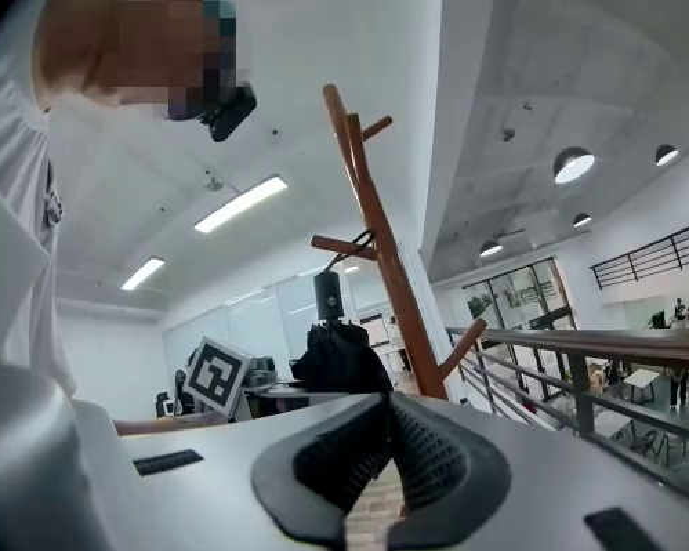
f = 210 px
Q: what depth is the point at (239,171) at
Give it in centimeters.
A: 286.7 centimeters
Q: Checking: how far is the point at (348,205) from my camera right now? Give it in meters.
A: 3.640 meters
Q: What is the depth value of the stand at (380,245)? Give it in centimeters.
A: 27.6 centimeters
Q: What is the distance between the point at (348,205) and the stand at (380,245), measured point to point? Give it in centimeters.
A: 357.2 centimeters
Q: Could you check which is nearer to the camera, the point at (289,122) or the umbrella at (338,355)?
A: The umbrella at (338,355)
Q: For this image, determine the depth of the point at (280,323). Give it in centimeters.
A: 333.7 centimeters
